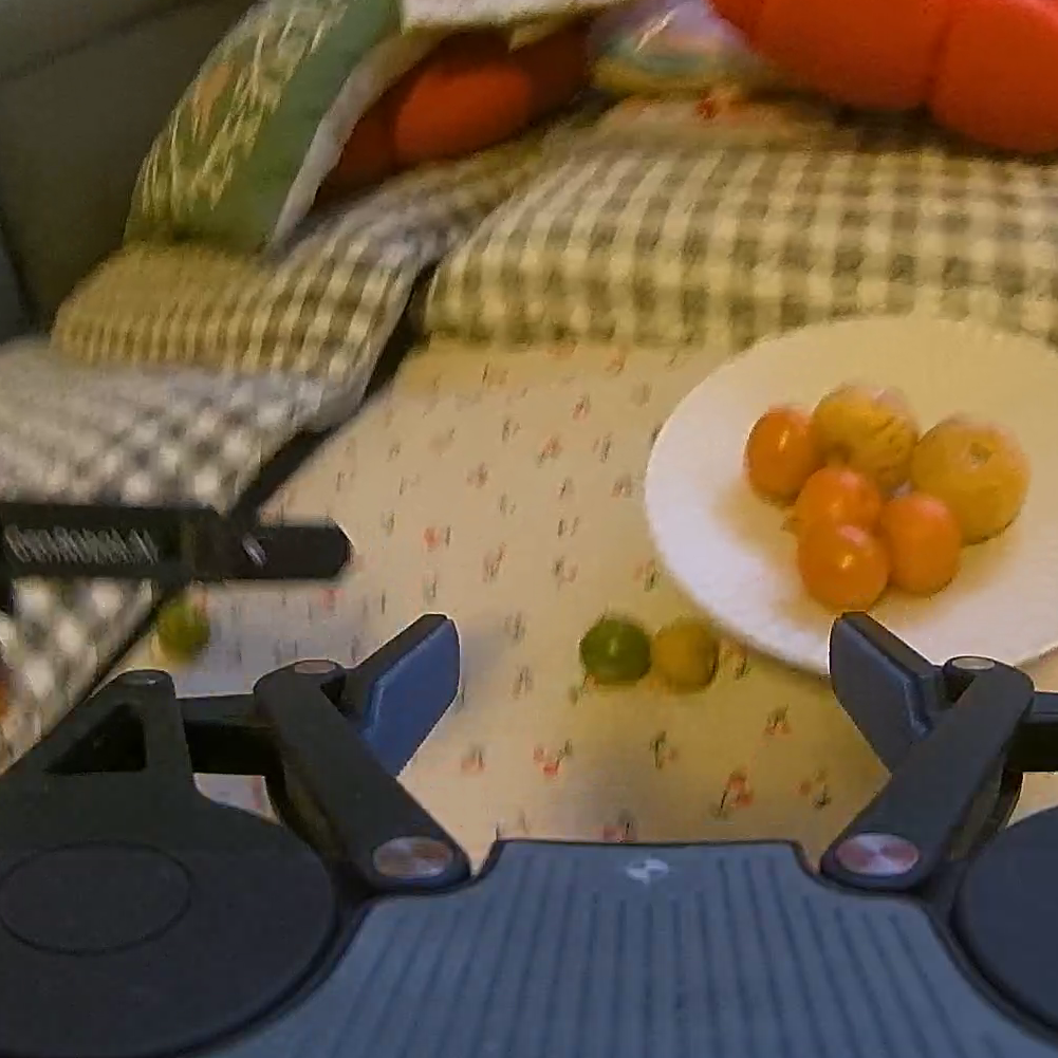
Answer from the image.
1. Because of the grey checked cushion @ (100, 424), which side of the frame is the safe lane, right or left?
right
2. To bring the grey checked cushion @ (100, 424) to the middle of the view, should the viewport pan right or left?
left
